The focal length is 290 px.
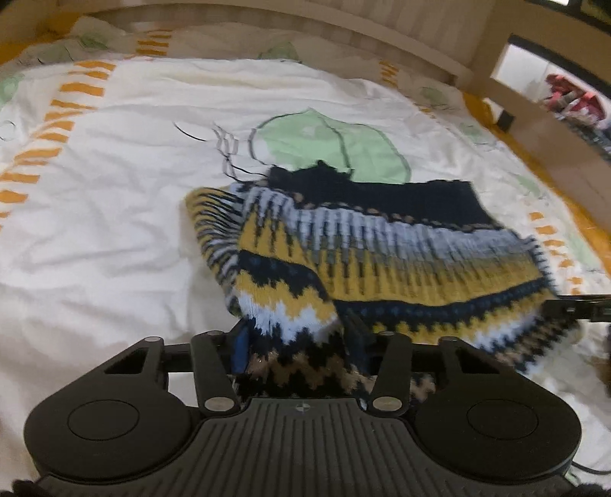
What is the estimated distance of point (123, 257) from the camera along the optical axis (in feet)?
0.603

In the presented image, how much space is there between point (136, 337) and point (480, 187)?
1.811 feet

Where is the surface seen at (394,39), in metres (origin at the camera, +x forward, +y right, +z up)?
(0.848, 0.366, 0.863)

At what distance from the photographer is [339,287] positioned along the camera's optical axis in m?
0.189

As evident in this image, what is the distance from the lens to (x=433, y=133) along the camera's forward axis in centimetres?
51.7

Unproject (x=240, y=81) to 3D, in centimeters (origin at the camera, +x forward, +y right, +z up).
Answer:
(45.2, -11.6, 32.5)

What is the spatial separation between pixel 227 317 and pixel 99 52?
2.691 feet

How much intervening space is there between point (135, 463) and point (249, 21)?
3.760 feet

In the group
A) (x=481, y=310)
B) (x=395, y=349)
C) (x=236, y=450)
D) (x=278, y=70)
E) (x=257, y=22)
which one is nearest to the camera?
(x=236, y=450)

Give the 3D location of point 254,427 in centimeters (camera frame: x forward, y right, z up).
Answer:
(5.5, -1.1, -3.8)

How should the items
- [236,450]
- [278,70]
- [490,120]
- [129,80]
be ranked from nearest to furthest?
[236,450]
[129,80]
[278,70]
[490,120]

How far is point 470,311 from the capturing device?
203 millimetres

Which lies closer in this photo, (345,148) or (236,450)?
(236,450)

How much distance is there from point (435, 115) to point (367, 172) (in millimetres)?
612

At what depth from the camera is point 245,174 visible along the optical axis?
29.0 cm

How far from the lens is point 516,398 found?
5.2cm

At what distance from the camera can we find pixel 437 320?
0.623ft

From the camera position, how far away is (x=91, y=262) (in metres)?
0.170

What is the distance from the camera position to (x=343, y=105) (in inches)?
20.75

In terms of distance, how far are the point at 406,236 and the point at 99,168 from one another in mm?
326

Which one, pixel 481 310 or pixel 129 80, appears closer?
pixel 481 310

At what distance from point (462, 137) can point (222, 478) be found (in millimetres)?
873

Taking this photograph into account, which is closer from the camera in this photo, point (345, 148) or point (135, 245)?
point (135, 245)
